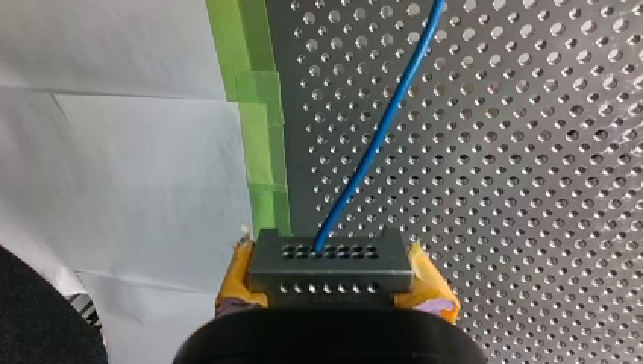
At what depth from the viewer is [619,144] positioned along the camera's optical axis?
1.159 ft

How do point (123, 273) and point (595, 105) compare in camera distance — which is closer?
point (595, 105)

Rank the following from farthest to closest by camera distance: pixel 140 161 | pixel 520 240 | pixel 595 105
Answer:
pixel 140 161
pixel 520 240
pixel 595 105

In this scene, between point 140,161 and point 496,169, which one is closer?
point 496,169

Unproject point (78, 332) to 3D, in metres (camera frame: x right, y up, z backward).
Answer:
(-0.333, -0.188, -0.623)

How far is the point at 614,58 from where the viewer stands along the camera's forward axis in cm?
32.8

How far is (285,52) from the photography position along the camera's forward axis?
1.232ft

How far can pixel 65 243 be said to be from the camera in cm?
57.7

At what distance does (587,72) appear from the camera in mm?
334

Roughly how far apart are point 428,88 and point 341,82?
7.0 cm

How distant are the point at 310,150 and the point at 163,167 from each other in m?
0.162

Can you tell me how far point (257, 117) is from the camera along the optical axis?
16.11 inches

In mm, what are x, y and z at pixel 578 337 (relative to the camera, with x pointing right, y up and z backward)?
(249, -139, -448)

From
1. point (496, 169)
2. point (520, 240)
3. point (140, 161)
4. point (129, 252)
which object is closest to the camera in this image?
point (496, 169)

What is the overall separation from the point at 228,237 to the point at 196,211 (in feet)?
0.143

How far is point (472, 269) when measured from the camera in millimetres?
436

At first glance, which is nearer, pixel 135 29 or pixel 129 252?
pixel 135 29

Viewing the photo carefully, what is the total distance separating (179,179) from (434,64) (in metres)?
0.275

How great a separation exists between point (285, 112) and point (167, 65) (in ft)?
0.373

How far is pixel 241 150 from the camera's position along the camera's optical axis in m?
0.431

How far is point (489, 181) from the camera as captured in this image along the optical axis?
395 mm

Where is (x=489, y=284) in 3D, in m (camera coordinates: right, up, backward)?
(0.160, -0.087, -0.443)

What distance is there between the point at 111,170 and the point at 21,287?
0.765 ft
